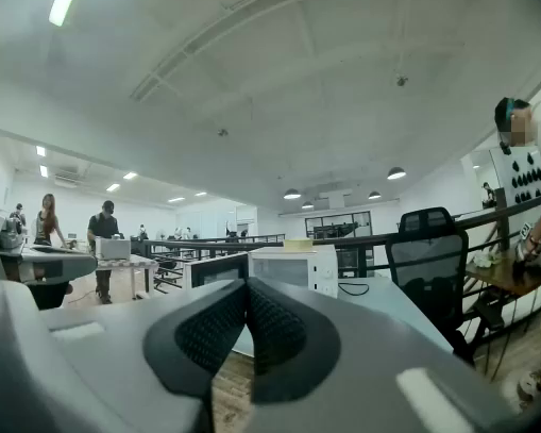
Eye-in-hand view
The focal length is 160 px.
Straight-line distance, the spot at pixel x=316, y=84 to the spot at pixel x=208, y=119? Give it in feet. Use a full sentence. The spot at pixel x=316, y=84 and the spot at pixel x=208, y=119 sit about 7.2 feet from each other.
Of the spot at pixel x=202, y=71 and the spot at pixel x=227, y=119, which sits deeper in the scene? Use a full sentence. Of the pair the spot at pixel x=202, y=71 and the spot at pixel x=227, y=119, the one farther out is the spot at pixel x=227, y=119.
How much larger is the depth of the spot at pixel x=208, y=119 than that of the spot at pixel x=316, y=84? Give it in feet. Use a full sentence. The difference in camera distance, the spot at pixel x=208, y=119 minus the spot at pixel x=316, y=84, is 1.8 feet.
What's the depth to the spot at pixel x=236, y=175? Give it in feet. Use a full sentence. The spot at pixel x=236, y=175 lies at roughly 14.0 feet from the camera.
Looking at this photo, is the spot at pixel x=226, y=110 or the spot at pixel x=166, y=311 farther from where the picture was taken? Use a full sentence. Out of the spot at pixel x=226, y=110 and the spot at pixel x=166, y=311, the one further from the camera is the spot at pixel x=226, y=110.
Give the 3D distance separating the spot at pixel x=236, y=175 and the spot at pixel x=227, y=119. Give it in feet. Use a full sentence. distance from the spot at pixel x=236, y=175 to the spot at pixel x=227, y=119 is roughly 5.2 feet
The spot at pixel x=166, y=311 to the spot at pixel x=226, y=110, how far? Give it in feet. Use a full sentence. The spot at pixel x=166, y=311 and the spot at pixel x=226, y=110 are 11.4 feet apart.
